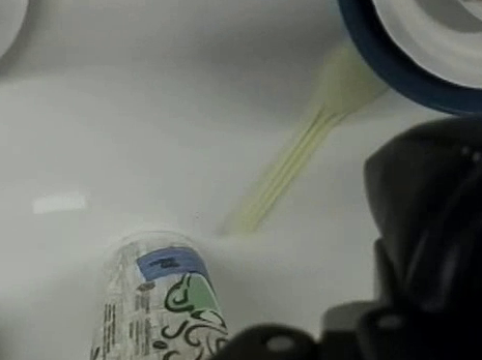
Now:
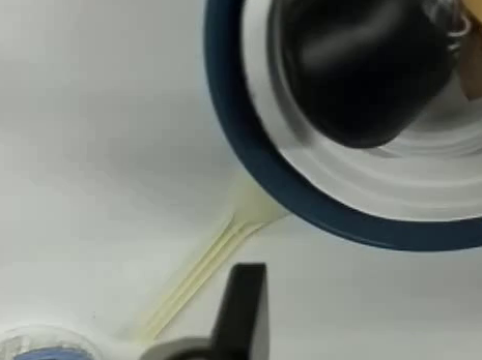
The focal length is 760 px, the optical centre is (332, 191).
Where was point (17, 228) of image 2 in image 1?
[131, 142]
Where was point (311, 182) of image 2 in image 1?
[415, 62]
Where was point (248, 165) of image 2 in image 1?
[363, 52]
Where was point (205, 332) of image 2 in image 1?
[295, 220]
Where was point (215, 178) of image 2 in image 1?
[304, 76]
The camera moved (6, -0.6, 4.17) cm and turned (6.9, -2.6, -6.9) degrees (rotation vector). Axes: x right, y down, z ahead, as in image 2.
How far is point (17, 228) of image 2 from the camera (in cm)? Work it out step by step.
Match in image 1: (131, 142)
Lens distortion: small
Corrected for the turn = (131, 142) rotated by (-6.9, 2.6, 6.9) degrees = (170, 212)
Disparity in x = 170 − 17 = 153 px
Pixels from centre = 170 − 332 = -162 px
Depth = (focal length × move right − pixels from centre × move ahead) / disparity = (760 × 6 − (-162) × 4.17) / 153 = (4560 − (-675.54)) / 153 = 5235.54 / 153 = 34.2 cm
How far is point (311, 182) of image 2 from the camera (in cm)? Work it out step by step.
Match in image 1: (415, 62)
Lens distortion: small
Corrected for the turn = (415, 62) rotated by (-6.9, 2.6, 6.9) degrees = (458, 167)
Disparity in x = 458 − 311 = 147 px
Pixels from centre = 458 − 332 = 126 px
Depth = (focal length × move right − pixels from centre × move ahead) / disparity = (760 × 6 − 126 × 4.17) / 147 = (4560 − 525.42) / 147 = 4034.58 / 147 = 27.4 cm
